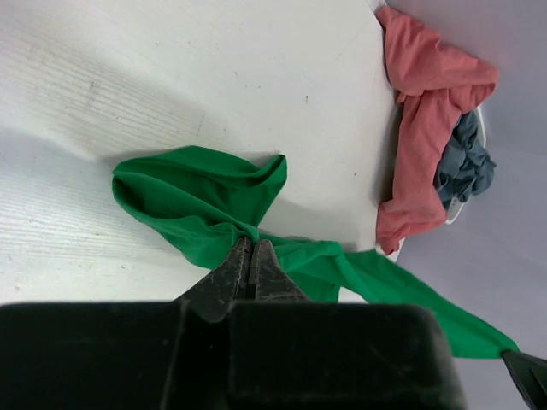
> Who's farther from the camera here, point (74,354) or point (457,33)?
Point (457,33).
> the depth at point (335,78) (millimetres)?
481 mm.
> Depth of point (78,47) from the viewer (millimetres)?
254 mm.
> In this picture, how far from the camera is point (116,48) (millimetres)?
272 mm.
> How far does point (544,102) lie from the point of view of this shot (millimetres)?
617 mm.
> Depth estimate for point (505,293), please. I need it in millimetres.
803 mm.
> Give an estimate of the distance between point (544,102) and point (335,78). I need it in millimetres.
439 mm.
